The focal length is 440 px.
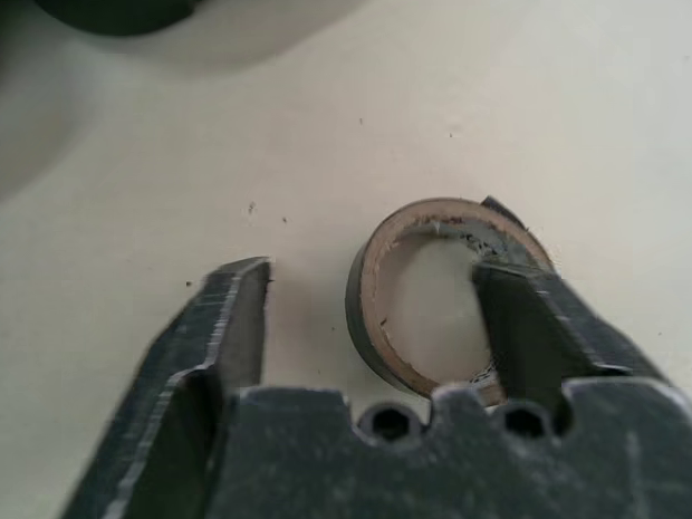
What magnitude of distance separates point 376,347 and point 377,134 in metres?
0.062

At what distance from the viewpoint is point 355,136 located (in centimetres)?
12.4

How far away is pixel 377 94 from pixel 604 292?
8.6 centimetres

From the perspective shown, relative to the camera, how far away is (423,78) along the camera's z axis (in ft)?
0.437

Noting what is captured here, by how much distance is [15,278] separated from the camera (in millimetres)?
102

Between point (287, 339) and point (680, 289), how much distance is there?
4.55 inches

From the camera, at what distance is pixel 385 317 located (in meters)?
0.110

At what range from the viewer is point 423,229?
0.114 metres

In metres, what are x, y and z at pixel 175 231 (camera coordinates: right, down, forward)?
(-0.042, -0.007, 0.110)

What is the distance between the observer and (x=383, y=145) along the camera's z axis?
0.125 metres

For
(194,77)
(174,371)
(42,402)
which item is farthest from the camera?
(194,77)

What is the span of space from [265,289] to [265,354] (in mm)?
15

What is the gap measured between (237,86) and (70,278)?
0.065 meters

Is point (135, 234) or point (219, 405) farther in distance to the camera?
point (135, 234)

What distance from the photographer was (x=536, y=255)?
11.0 cm

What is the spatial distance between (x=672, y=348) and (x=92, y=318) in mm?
154

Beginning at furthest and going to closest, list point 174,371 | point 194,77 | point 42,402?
point 194,77 → point 42,402 → point 174,371

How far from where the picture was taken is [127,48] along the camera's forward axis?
118 mm

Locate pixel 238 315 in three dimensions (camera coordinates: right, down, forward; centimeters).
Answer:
(-1.9, 1.0, 7.9)

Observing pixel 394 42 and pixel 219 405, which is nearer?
pixel 219 405

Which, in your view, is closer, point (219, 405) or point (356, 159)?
point (219, 405)

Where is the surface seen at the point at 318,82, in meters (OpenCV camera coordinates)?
(-0.008, -0.051, 0.126)

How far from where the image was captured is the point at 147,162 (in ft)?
0.370
